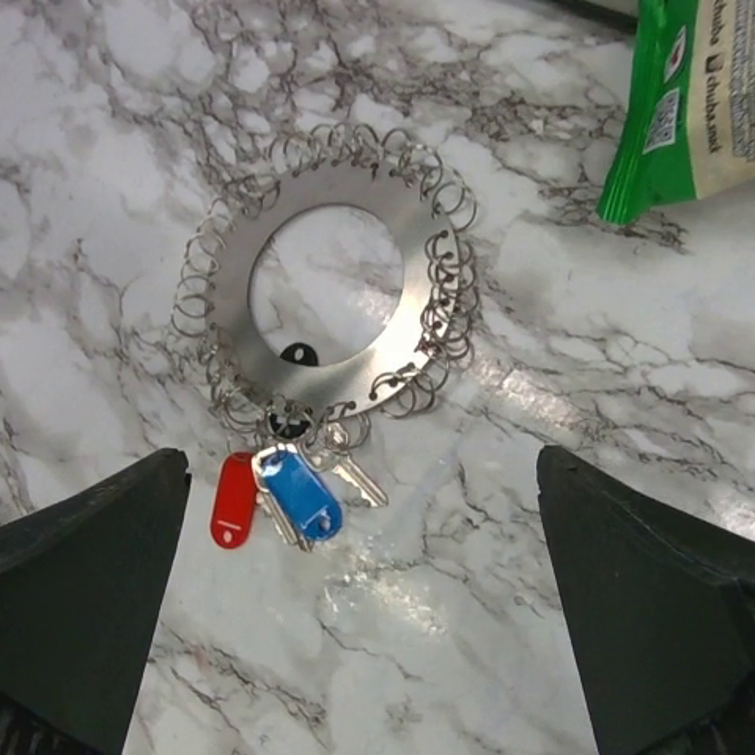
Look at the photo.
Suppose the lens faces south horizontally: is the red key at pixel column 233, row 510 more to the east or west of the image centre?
east
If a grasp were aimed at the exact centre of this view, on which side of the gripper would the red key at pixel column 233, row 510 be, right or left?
left
